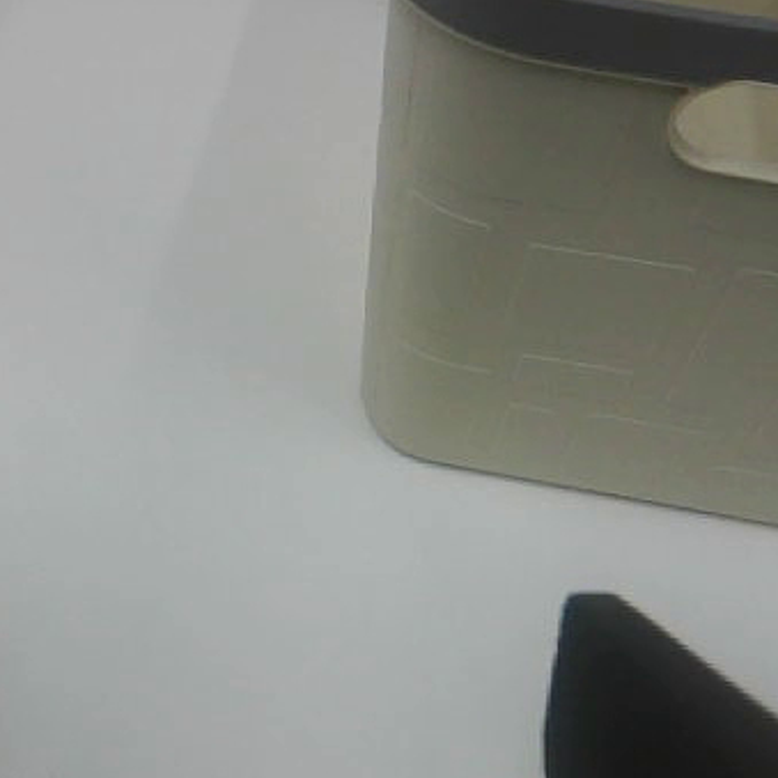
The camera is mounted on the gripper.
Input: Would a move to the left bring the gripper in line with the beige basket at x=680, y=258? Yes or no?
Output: no
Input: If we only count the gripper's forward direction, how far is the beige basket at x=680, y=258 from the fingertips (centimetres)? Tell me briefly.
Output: The axial distance from the jaws to the beige basket at x=680, y=258 is 18.9 cm.
